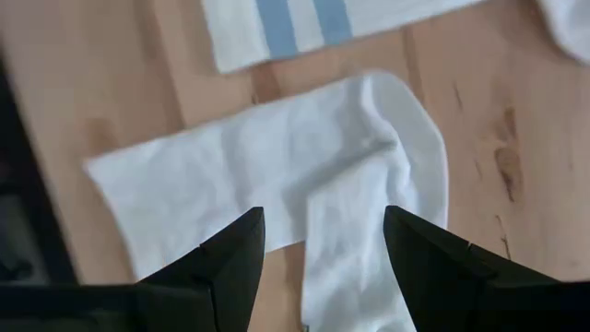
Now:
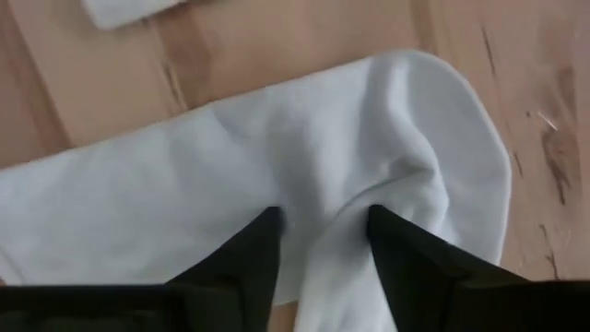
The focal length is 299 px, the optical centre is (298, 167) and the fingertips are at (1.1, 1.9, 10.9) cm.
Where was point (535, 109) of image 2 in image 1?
[489, 135]
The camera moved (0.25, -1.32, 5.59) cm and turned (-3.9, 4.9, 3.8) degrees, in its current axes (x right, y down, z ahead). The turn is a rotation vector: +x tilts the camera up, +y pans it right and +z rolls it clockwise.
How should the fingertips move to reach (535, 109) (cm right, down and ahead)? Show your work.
Same point in image 1: (489, 135)
Lens distortion: small
Without the rotation = (489, 135) rotated by (3.9, -4.9, -3.8) degrees = (454, 105)
Parallax in x = 454 - 535 = -81 px
Pixels from centre = 454 - 298 = 156 px
Depth = (focal length * move right - pixels from centre * move ahead) / parallax = (299 * 0.25 - 156 * 5.59) / (-81) = (74.75 - 872.04) / (-81) = -797.29 / (-81) = 9.8 cm
Right of the camera = (x - centre x) * depth / focal length = (535 - 298) * 9.8 / 299 = 7.8 cm
Down from the camera = (y - centre y) * depth / focal length = (109 - 167) * 9.8 / 299 = -1.9 cm
Offset = (right, down, depth) - fingertips = (7.8, -1.9, 9.8) - (1.1, 1.9, 10.9) = (6.7, -3.8, -1.1) cm
Between the fingers? no
